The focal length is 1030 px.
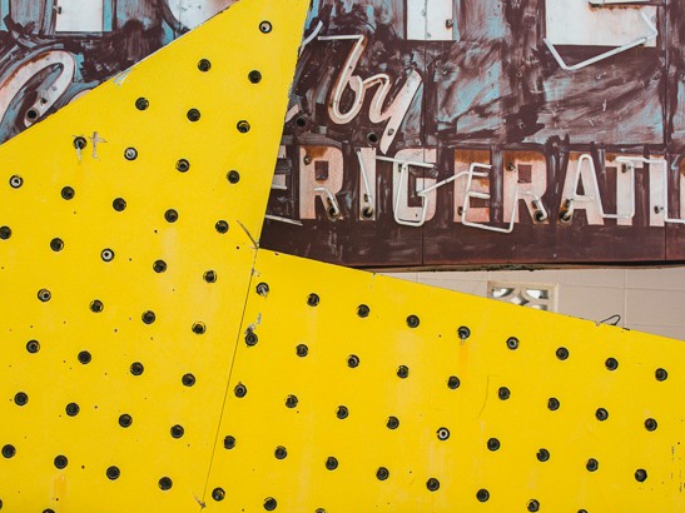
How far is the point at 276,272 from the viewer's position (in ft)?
17.4

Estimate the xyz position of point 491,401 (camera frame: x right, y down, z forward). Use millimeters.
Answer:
(779, 759, 5400)

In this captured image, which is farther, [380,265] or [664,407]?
[380,265]

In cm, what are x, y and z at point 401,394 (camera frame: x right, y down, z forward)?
(31, 72, 534)

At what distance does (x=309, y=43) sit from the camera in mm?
6564

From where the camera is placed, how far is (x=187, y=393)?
5.16 meters

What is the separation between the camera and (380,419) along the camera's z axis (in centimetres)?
531

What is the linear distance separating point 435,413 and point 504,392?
0.38 m

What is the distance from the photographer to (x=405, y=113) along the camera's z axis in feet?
21.9

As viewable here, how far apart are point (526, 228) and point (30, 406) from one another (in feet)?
11.0

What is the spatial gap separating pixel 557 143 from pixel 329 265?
218 centimetres

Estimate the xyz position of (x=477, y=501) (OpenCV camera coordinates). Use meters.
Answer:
(0.70, 1.27, 5.32)

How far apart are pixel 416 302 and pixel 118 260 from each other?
156cm

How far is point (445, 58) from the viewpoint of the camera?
265 inches

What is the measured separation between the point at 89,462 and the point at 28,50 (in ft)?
9.12

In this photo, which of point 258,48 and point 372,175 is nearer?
point 258,48

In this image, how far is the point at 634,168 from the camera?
6807mm

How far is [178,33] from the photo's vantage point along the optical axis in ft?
21.4

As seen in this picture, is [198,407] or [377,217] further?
[377,217]

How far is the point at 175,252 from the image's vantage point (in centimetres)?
525

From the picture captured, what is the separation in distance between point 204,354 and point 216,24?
5.67ft
